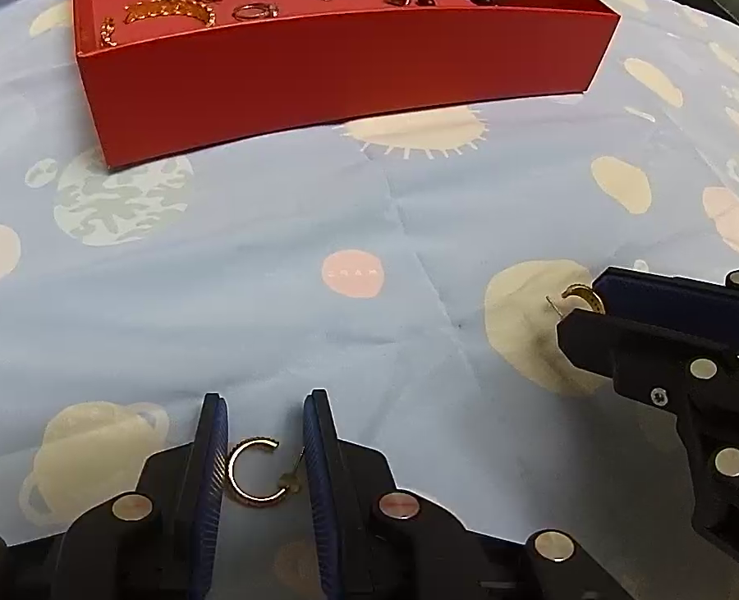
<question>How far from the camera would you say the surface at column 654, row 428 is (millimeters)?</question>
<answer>Roughly 148 millimeters.</answer>
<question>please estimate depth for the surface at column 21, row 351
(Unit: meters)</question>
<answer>Roughly 0.123 meters.</answer>
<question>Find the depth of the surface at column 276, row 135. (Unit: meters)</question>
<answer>Roughly 0.182 meters.</answer>
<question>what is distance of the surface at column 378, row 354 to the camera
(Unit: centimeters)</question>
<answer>Roughly 14.4 centimeters.</answer>
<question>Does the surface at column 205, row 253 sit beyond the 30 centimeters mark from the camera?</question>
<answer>No.</answer>
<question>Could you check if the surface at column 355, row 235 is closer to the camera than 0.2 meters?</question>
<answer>Yes.</answer>
